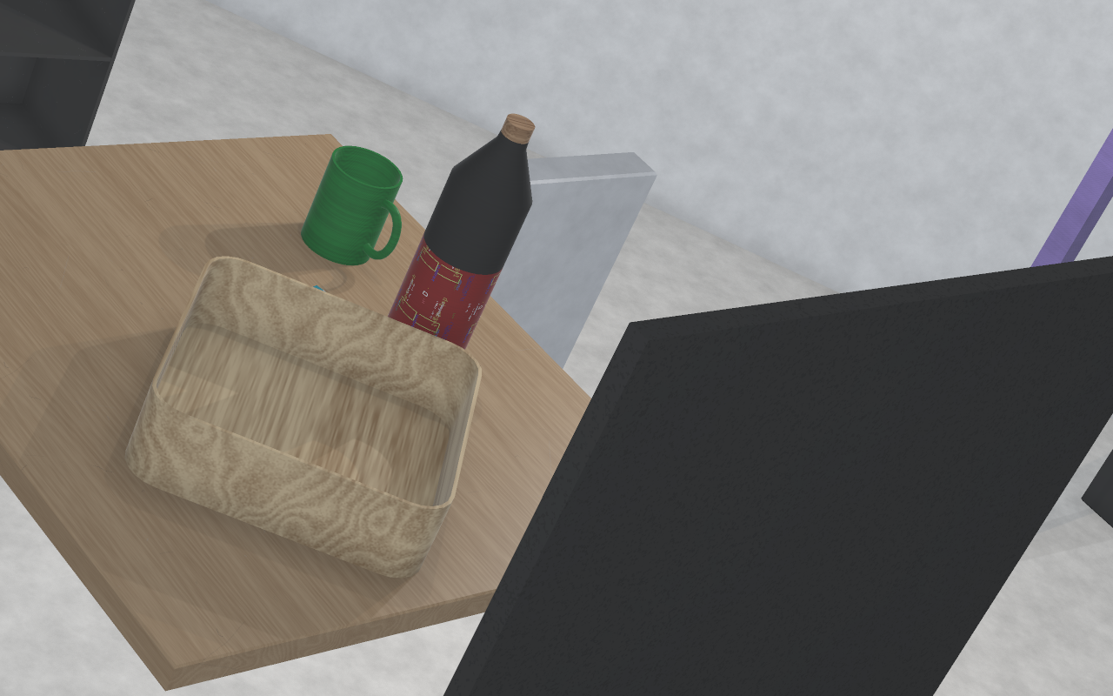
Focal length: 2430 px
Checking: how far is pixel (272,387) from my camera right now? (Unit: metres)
about 2.42 m
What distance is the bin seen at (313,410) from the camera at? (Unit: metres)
about 2.41 m
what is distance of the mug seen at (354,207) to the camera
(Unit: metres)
about 2.63 m
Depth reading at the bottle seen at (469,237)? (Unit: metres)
about 2.42 m
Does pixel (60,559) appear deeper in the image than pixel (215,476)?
yes
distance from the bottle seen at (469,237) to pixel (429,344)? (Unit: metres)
about 0.12 m
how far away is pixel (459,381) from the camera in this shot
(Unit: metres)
about 2.47 m
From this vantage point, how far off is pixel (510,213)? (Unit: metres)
about 2.41 m
